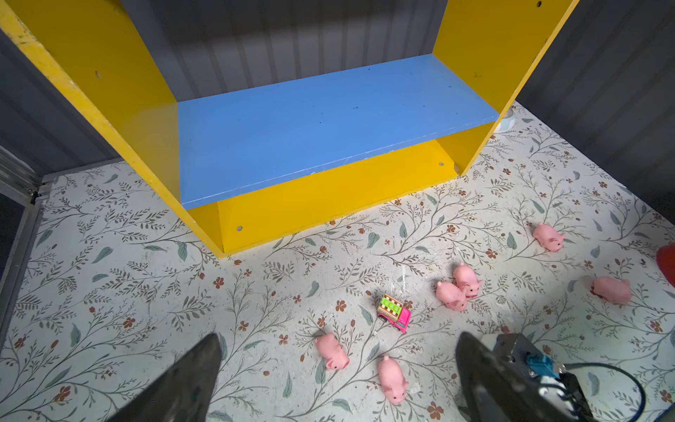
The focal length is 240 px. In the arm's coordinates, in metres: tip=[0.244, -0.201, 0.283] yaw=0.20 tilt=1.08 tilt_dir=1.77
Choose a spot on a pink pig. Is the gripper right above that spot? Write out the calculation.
Pink pig: at (392, 381)
Going straight down, the gripper lands at: (333, 378)
Gap right in the image ≈ 0.074 m
Gap up in the image ≈ -0.004 m
Image right, in the arm's axes = (cos(yaw), sin(yaw)) = (cos(0.20), sin(0.20)) = (0.980, 0.199)
Image up, in the arm's axes = (-sin(yaw), cos(yaw)) = (-0.199, 0.980)
Move = gap right × image right + gap up × image up = 0.074 × (0.980, 0.199) + (-0.004) × (-0.199, 0.980) = (0.073, 0.011) m
Goal = tip + move = (0.244, -0.201) + (0.073, 0.011) = (0.317, -0.190) m
Length of the move = √(0.073² + 0.011²) = 0.074 m
Lined up (within 0.02 m)? 0.074 ≥ 0.02, so no
